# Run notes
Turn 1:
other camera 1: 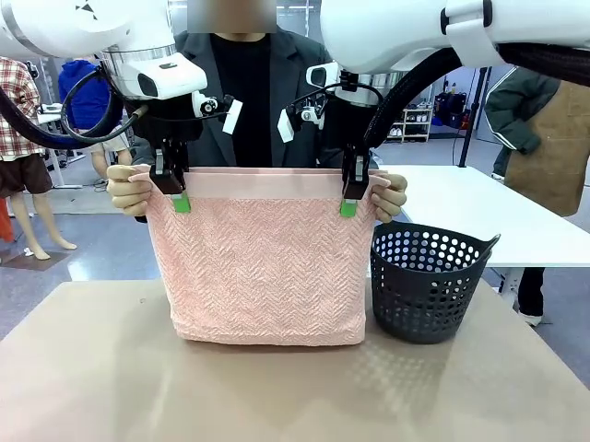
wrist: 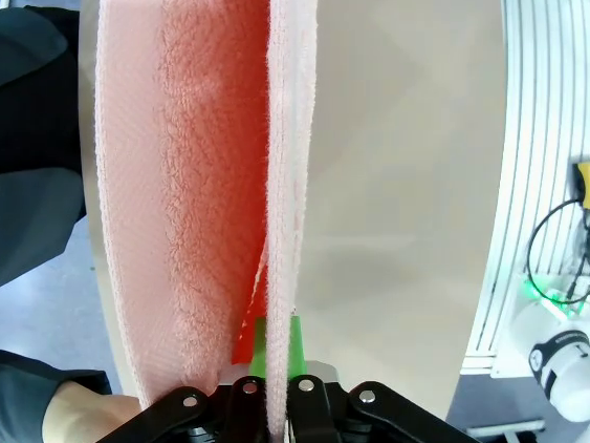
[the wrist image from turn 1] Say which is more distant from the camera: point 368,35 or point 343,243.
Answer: point 343,243
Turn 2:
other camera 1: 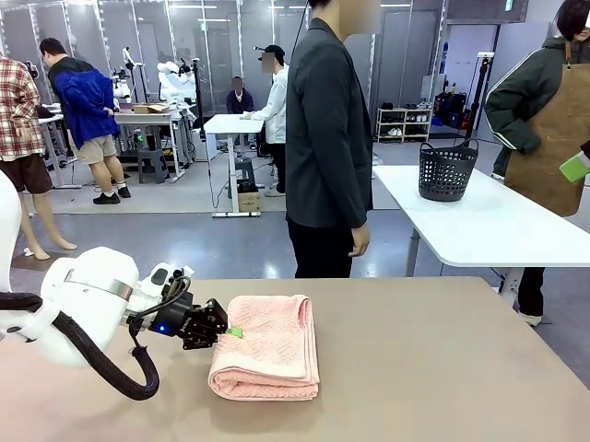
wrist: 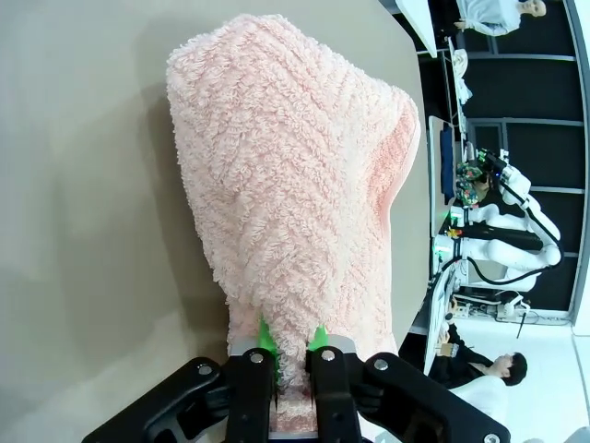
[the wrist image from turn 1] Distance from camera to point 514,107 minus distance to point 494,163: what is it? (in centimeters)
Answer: around 11.0 cm
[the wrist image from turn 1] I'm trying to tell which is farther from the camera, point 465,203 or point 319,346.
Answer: point 319,346
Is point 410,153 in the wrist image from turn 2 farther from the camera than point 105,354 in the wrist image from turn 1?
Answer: no
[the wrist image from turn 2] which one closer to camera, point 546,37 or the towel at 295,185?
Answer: the towel at 295,185
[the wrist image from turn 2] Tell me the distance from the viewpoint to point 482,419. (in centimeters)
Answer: around 7.7 cm
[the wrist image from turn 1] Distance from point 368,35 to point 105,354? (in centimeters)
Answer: around 187.1 cm
